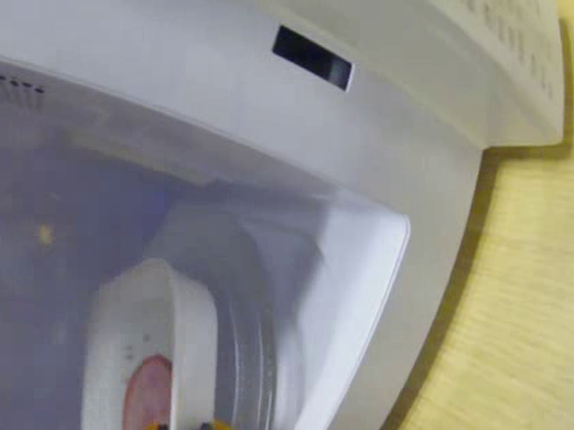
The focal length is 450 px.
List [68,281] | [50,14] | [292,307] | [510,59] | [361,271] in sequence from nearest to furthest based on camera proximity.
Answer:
[50,14]
[510,59]
[361,271]
[292,307]
[68,281]

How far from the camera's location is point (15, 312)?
0.954 feet

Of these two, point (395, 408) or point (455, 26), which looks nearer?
point (455, 26)

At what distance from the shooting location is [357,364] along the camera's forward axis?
0.438 ft

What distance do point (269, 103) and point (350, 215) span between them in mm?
64

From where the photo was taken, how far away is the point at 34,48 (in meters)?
0.077

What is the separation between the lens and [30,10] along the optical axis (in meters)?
0.074

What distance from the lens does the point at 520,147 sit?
15.6 cm

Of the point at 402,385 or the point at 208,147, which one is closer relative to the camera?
the point at 208,147

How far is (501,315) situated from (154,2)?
0.154m

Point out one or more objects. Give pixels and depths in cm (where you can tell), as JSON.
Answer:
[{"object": "plate", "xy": [144, 356]}, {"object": "microwave", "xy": [110, 3], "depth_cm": 8.2}]

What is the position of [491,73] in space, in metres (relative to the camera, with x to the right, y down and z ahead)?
(0.061, -0.046, 0.109)

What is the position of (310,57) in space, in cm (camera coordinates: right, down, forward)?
(0.8, -4.7, 10.8)

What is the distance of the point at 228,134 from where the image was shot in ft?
0.334

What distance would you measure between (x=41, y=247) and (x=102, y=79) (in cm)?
26.5

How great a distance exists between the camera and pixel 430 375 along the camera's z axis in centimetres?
15.4

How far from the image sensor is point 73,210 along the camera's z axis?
11.92 inches

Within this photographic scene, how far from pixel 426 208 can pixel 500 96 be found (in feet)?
0.158
